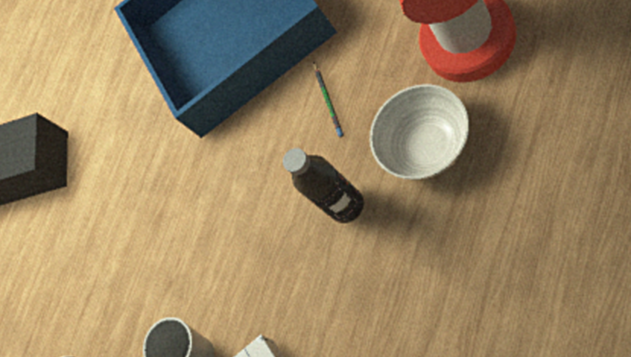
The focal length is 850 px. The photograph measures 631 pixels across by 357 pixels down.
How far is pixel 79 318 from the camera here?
1278 millimetres

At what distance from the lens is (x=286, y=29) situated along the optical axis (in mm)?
1216

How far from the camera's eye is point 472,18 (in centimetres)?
107.4

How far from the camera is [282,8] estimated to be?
52.22 inches

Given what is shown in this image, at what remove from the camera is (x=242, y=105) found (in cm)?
129.3

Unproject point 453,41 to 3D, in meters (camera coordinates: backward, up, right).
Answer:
(-1.108, 0.177, 0.179)

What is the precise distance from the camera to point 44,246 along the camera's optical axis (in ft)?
4.447

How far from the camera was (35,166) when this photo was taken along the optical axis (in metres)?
1.320

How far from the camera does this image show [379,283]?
43.43 inches

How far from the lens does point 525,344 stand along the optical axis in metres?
1.001
